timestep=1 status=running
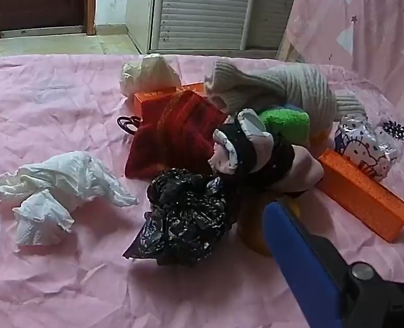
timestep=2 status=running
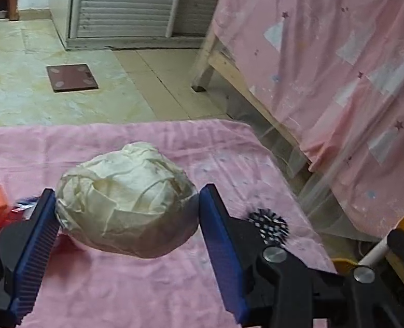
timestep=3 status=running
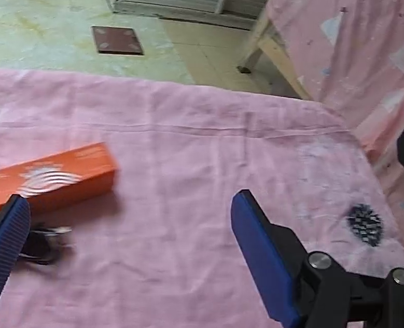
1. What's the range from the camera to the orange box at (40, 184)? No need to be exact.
About 0.16 m.
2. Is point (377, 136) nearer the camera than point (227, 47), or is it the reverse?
Point (377, 136).
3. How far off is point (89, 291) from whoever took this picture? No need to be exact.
About 0.16 m.
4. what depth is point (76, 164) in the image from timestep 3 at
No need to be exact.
About 0.18 m.
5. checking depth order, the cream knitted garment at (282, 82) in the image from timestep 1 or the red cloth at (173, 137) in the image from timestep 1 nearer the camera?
The red cloth.
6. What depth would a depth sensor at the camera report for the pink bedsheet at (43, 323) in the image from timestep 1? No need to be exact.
About 0.13 m.
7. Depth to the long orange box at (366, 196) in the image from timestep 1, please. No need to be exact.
About 0.22 m.
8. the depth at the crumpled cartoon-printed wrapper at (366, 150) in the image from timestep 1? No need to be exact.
About 0.23 m.
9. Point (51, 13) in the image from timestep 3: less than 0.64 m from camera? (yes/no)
No.
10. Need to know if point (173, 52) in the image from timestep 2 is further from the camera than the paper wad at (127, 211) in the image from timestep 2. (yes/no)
Yes.
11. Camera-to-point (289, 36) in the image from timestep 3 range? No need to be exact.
About 1.52 m.
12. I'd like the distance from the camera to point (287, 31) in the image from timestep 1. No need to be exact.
About 1.75 m.
